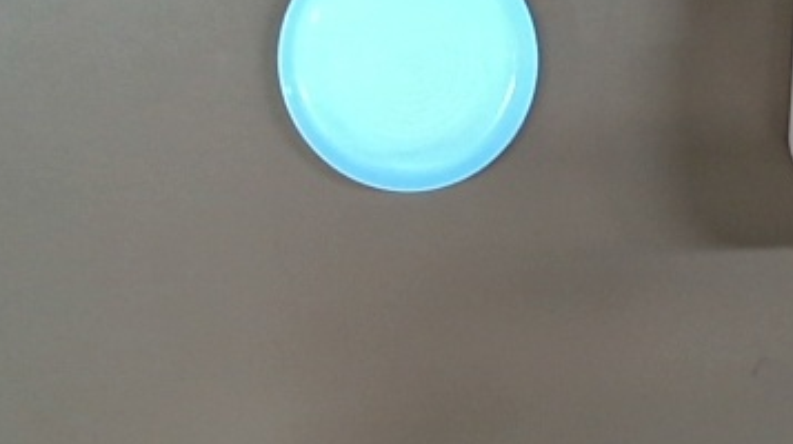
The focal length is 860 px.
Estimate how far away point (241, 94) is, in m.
0.625
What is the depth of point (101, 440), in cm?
67.3
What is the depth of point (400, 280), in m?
0.671
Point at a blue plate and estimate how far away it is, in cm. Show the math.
Position in the image: (407, 58)
Edges: (278, 58), (536, 58)
Size in pixels = 536 - 278 = 258 px
Real size: about 18.5 cm
Distance = focal length * real size / size in pixels = 860 * 18.5 / 258 = 61.7 cm
